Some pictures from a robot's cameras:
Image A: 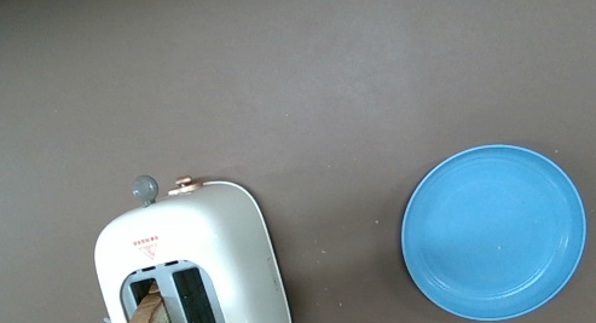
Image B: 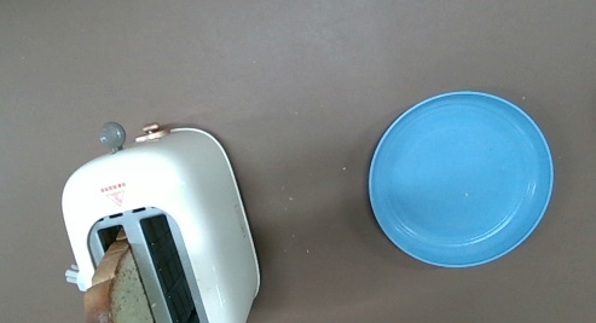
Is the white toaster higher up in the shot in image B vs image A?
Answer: yes
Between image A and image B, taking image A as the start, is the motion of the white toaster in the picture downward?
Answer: no
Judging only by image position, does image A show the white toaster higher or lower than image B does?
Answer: lower
